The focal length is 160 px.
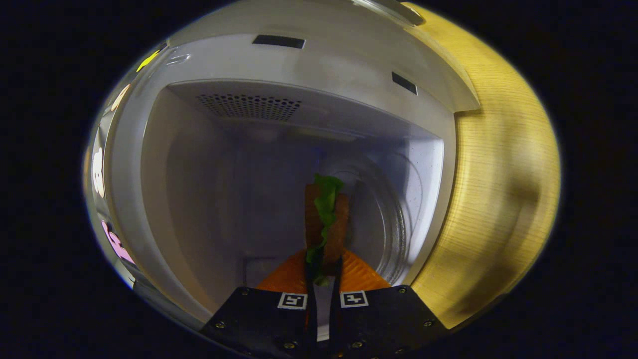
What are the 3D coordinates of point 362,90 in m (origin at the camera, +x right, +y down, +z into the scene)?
(0.021, -0.051, 0.064)

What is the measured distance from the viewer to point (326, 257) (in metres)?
0.11

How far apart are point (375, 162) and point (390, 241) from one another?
0.10 metres

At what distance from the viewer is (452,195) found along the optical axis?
0.397 ft

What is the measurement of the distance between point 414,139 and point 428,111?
1.46 inches

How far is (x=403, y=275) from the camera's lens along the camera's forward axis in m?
0.12

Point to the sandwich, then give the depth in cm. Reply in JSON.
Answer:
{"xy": [324, 219], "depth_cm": 11.3}

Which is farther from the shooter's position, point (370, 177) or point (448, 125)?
point (370, 177)

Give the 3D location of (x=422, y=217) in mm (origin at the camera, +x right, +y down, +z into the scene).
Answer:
(90, 35, 116)

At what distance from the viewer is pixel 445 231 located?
0.12m

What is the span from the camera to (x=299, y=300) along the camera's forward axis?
0.194ft

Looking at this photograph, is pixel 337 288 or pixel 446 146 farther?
pixel 446 146

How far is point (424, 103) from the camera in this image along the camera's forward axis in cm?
7.9

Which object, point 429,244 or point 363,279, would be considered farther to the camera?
point 429,244

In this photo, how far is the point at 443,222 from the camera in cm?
12.7

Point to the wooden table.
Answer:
(503, 199)

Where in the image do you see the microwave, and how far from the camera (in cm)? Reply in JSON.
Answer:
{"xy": [299, 65], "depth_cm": 4.9}

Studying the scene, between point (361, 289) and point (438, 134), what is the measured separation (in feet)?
0.43

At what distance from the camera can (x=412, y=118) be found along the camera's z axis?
0.258 ft

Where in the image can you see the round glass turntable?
(394,219)

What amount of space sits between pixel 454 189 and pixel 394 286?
0.415 feet
